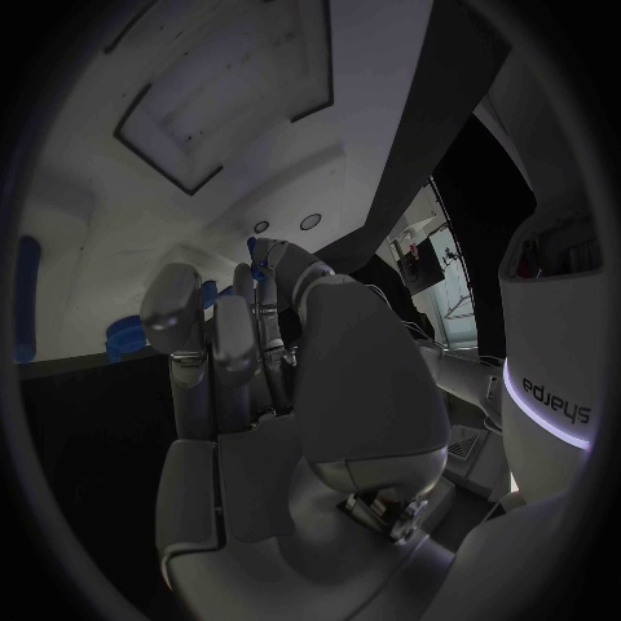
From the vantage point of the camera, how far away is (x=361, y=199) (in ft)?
0.553

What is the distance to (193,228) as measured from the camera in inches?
3.69

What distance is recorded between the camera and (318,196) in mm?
128

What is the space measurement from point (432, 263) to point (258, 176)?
1729mm

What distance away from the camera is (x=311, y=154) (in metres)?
0.087

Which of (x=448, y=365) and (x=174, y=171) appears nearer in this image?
(x=174, y=171)

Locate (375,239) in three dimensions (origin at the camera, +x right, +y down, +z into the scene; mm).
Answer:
(158, -127, 366)

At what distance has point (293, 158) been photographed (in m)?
0.084

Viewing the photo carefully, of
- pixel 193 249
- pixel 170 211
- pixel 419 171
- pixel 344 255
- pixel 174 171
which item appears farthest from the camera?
pixel 344 255

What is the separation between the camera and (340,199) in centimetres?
14.8

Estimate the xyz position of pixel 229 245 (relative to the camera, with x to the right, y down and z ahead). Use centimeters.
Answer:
(-6.2, -4.2, 13.0)

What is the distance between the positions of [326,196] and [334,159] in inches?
1.39

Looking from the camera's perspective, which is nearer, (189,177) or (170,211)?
(189,177)

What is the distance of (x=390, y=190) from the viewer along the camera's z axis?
0.177 metres

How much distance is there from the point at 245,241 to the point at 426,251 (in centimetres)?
169.4

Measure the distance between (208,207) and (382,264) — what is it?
144.5cm

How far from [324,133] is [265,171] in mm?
36

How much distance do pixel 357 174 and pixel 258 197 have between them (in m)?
0.083

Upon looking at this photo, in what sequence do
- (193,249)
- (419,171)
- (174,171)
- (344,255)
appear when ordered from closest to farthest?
(174,171), (193,249), (419,171), (344,255)

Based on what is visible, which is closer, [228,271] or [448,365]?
[228,271]

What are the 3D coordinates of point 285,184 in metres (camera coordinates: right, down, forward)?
(-0.013, -0.064, 0.100)

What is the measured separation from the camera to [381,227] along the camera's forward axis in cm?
29.6

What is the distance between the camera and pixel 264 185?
3.68 inches
